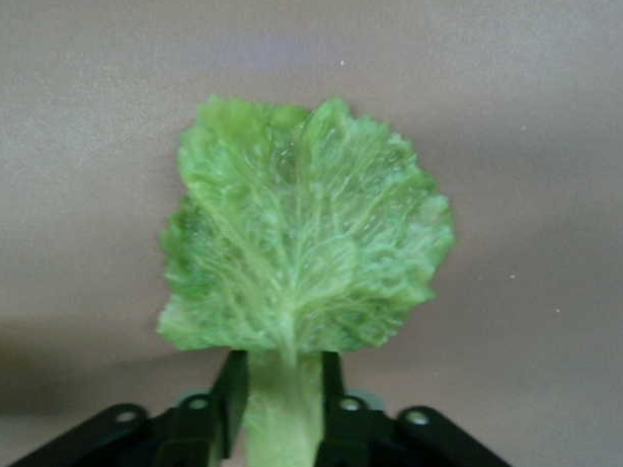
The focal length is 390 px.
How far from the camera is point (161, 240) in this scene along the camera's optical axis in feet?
0.52

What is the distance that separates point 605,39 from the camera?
0.497 feet

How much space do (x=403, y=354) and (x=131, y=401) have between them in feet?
0.42

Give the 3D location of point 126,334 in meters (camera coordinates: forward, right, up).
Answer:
(0.174, -0.083, -0.045)

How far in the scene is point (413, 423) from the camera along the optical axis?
0.349ft

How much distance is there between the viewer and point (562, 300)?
0.18m

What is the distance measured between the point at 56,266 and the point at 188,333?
0.07 metres

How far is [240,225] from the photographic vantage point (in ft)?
0.47

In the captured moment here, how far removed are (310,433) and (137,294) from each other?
0.09 meters

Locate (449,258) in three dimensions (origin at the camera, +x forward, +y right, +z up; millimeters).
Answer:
(171, 60, -11)

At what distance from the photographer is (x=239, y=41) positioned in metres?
0.15

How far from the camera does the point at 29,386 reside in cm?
17.8

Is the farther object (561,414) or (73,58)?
(561,414)

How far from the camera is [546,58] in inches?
6.00

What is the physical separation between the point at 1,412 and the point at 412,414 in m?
0.19

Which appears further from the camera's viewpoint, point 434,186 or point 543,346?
point 543,346

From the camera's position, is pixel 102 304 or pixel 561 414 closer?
pixel 102 304
